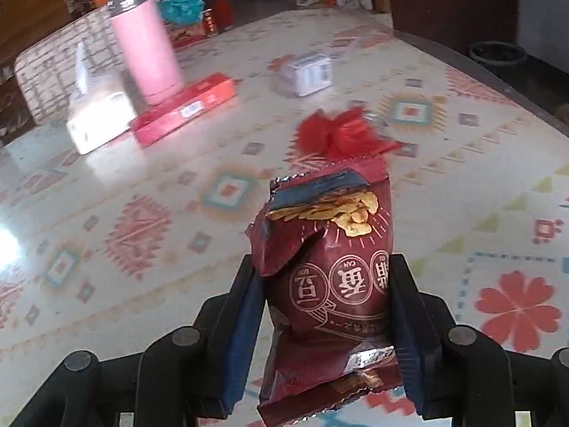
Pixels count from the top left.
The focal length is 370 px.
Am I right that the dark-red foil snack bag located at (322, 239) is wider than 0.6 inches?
Yes
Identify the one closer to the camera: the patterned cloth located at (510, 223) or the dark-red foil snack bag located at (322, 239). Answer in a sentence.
Measured from the camera, the closer of the patterned cloth located at (510, 223) and the dark-red foil snack bag located at (322, 239) is the dark-red foil snack bag.
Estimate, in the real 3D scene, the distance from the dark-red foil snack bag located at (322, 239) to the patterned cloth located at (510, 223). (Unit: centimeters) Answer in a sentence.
The 3D distance between the dark-red foil snack bag located at (322, 239) and the patterned cloth located at (510, 223) comes to 19.1 centimeters.
